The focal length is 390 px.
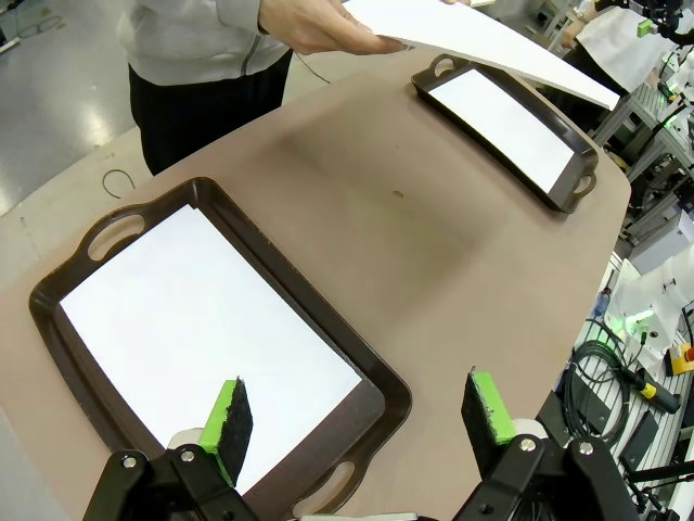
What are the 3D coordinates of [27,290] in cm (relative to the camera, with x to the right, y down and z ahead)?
(-40.4, 3.4, 38.1)

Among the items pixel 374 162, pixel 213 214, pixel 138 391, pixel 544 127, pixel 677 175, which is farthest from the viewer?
pixel 677 175

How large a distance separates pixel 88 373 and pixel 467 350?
45.9 centimetres

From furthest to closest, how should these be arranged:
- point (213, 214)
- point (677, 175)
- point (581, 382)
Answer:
point (677, 175)
point (581, 382)
point (213, 214)

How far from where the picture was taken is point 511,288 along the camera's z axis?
54.1 cm

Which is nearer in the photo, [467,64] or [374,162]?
[374,162]

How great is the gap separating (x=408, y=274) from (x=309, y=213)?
154 mm

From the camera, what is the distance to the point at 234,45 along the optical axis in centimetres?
50.3

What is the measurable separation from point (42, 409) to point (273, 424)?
275 mm

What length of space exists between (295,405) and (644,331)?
0.780 m

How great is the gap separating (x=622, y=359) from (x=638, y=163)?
1.535m

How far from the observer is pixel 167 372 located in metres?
0.382

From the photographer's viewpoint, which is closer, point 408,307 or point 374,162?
point 408,307

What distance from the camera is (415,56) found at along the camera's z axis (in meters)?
0.769

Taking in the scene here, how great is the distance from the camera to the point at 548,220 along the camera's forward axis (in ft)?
2.054

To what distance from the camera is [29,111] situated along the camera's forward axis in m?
1.512

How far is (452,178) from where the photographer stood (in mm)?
614

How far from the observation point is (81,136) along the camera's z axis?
1.514 meters

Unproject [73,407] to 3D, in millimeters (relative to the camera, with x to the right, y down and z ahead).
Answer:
(-303, 160, 341)

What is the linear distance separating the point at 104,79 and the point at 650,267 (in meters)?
3.176

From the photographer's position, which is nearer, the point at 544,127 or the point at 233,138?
the point at 233,138

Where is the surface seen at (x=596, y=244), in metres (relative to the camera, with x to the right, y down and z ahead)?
(0.475, -0.036, 0.634)

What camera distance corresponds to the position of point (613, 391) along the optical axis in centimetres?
66.3
